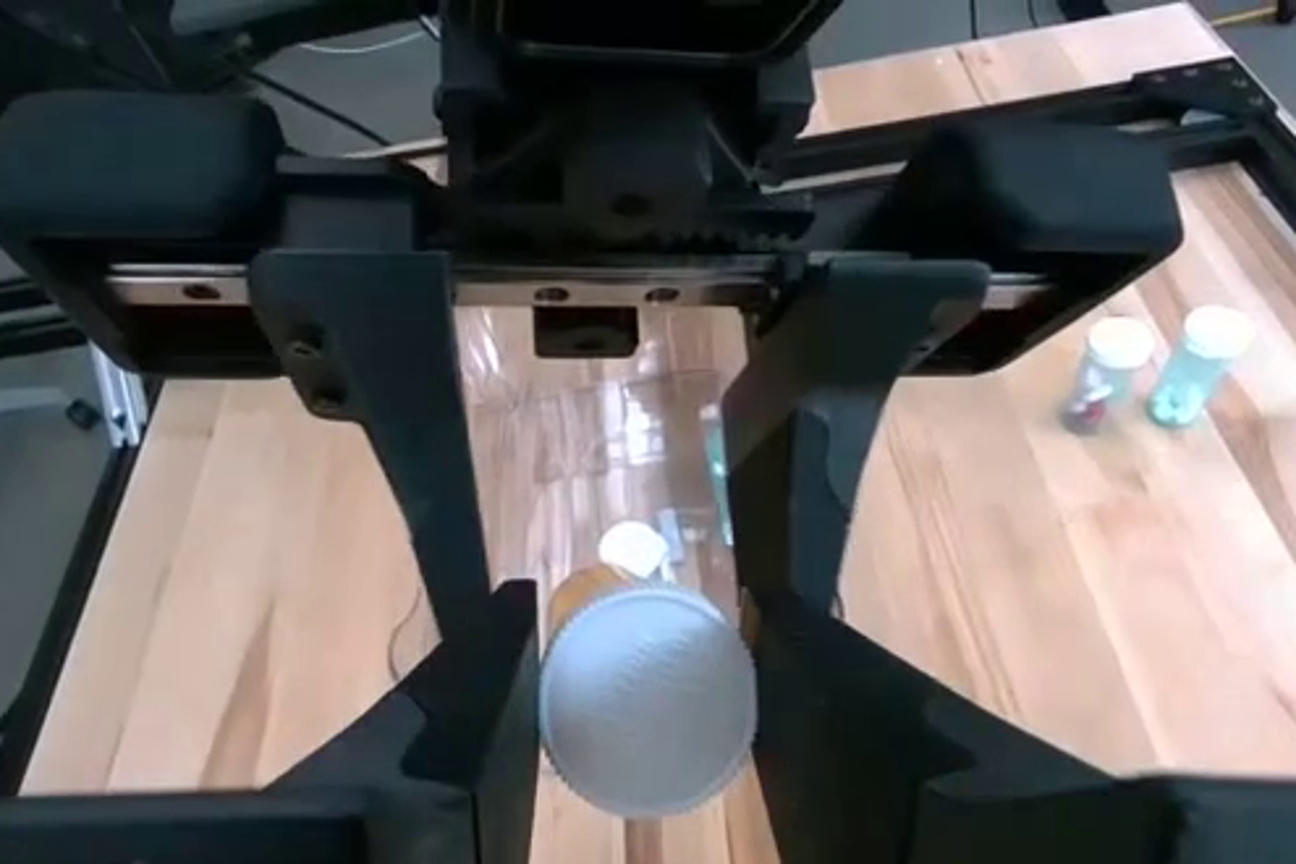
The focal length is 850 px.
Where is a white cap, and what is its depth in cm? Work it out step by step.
Pixel: (648, 671)
Edge pixels: (648, 585), (648, 815)
Apparent size = 815 − 585 = 230 px
True size ≈ 2.5 cm
Depth = focal length × true size / apparent size = 850 × 2.5 / 230 = 9.2 cm
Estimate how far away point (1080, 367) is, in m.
0.429
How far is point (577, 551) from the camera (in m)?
0.455
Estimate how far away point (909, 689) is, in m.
0.073
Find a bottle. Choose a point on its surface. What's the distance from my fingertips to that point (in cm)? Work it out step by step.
Where the fingertips would meet: pixel (651, 614), depth ≈ 10.9 cm
Bottle: pixel (1218, 331), depth ≈ 39.1 cm
Forward = object depth − fingertip depth = 39.1 − 10.9 = 28.2 cm
Right of the fingertips ≈ 29.2 cm
Down from the fingertips ≈ -8.3 cm
Straight-line distance = √(forward² + right² + down²) = √(28.2² + 29.2² + (-8.3)²) = 41.4 cm
